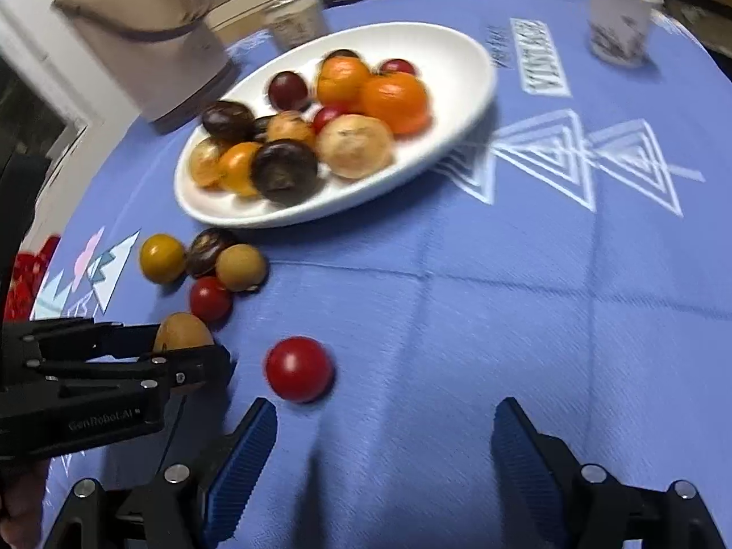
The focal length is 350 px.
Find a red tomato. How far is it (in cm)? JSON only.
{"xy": [296, 366], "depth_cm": 14.6}
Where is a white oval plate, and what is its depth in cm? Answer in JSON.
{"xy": [457, 71], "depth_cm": 21.3}
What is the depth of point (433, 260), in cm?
17.4
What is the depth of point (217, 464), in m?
0.077
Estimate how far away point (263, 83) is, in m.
0.279
